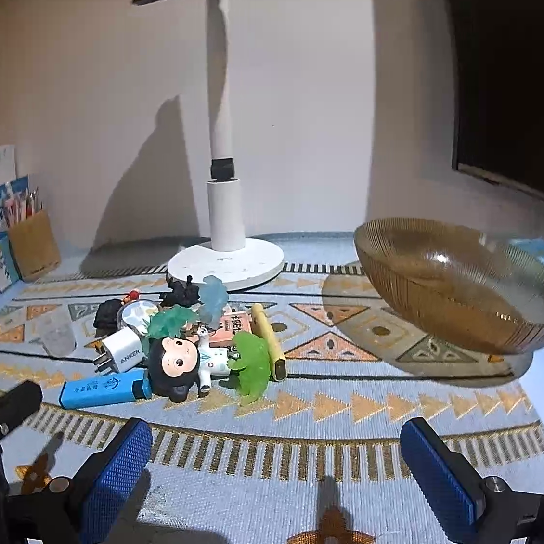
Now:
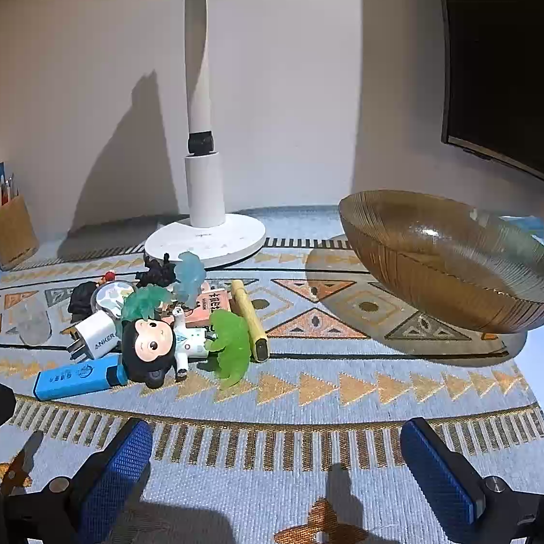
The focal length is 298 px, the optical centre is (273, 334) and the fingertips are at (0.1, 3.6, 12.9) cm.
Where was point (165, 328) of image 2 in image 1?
[190, 347]
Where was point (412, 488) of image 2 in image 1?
[418, 499]
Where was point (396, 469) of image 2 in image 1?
[403, 481]
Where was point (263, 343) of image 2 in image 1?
[282, 363]
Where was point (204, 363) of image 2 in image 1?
[226, 381]
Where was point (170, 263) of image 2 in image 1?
[193, 285]
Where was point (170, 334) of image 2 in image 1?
[195, 353]
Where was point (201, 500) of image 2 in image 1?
[220, 505]
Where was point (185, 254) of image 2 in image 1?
[209, 277]
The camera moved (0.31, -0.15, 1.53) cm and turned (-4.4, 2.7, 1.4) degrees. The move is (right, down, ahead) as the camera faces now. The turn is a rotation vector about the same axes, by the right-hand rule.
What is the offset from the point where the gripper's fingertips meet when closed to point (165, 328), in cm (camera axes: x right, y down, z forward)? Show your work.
In image 1: (190, 347)
Lens distortion: too large to triangulate
Depth ≈ 18.9 cm
Right of the camera ≈ -7.2 cm
Down from the camera ≈ -0.4 cm
From the fingertips = (right, down, depth) − fingertips = (-7.2, -0.4, 18.9) − (0.1, 3.6, 12.9) = (-7.3, -4.0, 6.0) cm
Would the fingertips close on that exact spot? no
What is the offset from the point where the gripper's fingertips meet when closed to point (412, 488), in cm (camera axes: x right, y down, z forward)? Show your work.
In image 1: (418, 499)
Lens distortion: too large to triangulate
Depth ≈ 13.3 cm
Right of the camera ≈ 7.5 cm
Down from the camera ≈ 8.4 cm
From the fingertips = (right, down, depth) − fingertips = (7.5, 8.4, 13.3) − (0.1, 3.6, 12.9) = (7.4, 4.8, 0.4) cm
Would the fingertips close on that exact spot? no
